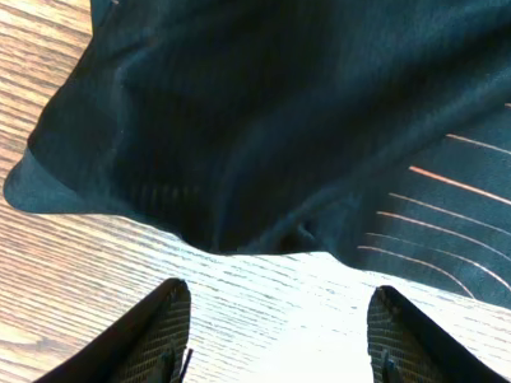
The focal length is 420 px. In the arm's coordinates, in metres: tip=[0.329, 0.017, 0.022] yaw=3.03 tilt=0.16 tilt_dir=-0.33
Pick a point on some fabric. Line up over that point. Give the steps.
Fabric: at (307, 46)
Going straight down, the gripper lands at: (290, 246)
Gap right in the picture ~ 0.003 m
Gap up in the picture ~ 0.054 m
Picture right, in the arm's axes = (cos(yaw), sin(yaw)) = (cos(3.03), sin(3.03)) = (-0.994, 0.111)
Picture up, in the arm's axes = (-sin(yaw), cos(yaw)) = (-0.111, -0.994)
Move = gap right * picture right + gap up * picture up = 0.003 * (-0.994, 0.111) + 0.054 * (-0.111, -0.994) = (-0.009, -0.053) m
Target = tip + move = (0.329, 0.017) + (-0.009, -0.053) = (0.320, -0.036) m
Distance to move = sqrt((-0.009)**2 + (-0.053)**2) = 0.054 m
Lined up already (within 0.02 m)? 0.054 >= 0.02, so no
